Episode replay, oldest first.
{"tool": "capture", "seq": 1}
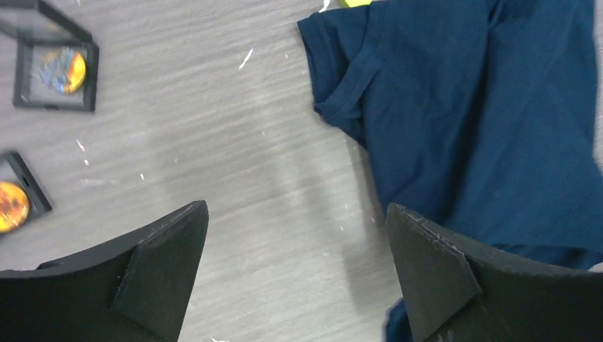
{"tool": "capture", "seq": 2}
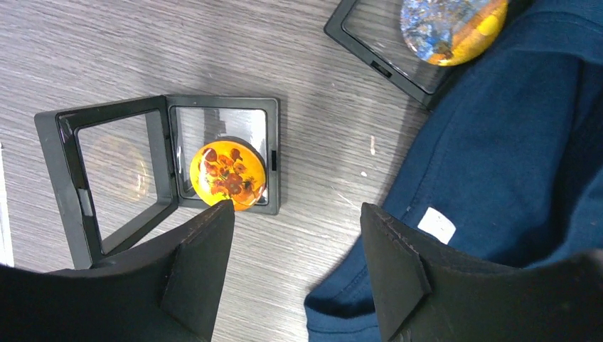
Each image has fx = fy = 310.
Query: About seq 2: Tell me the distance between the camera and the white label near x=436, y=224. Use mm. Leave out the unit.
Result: 174
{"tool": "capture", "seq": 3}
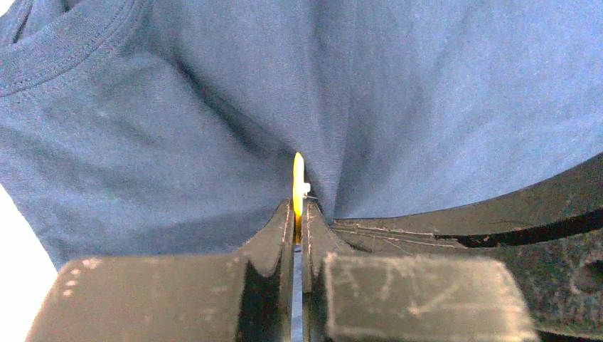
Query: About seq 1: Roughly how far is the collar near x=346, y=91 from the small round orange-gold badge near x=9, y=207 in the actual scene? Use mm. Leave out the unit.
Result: 338
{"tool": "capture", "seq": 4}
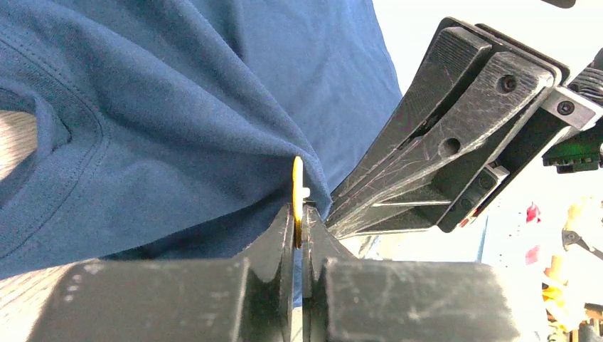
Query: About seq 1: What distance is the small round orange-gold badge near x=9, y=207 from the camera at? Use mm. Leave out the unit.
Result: 281
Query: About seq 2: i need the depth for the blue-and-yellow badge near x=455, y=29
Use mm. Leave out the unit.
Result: 134
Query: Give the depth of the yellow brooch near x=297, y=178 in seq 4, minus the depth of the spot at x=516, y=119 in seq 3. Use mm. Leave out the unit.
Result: -83
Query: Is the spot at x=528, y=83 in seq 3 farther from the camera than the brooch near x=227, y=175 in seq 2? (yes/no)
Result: yes
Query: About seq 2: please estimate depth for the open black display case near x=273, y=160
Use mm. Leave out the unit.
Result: 177
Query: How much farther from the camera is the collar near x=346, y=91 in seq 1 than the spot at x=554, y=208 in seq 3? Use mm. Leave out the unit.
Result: 239
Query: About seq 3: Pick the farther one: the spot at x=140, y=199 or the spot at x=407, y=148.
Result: spot at x=407, y=148
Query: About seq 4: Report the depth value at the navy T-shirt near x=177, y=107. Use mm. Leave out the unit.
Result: 151
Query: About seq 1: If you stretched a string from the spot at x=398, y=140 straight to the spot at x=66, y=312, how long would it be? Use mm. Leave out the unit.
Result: 304
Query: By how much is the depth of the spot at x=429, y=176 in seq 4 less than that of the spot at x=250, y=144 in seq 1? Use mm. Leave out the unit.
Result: 151
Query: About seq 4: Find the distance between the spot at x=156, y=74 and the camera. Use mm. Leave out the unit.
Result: 151
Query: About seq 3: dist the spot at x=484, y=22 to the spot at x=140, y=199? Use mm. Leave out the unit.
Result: 225
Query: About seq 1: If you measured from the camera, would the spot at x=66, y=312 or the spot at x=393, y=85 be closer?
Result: spot at x=66, y=312
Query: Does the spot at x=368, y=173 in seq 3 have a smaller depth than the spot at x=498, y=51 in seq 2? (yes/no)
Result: no
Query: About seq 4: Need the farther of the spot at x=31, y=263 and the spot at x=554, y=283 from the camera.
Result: spot at x=554, y=283
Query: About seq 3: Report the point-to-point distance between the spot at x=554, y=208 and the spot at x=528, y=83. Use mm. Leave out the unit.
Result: 176
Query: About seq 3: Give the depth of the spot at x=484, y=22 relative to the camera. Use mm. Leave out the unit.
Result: 192
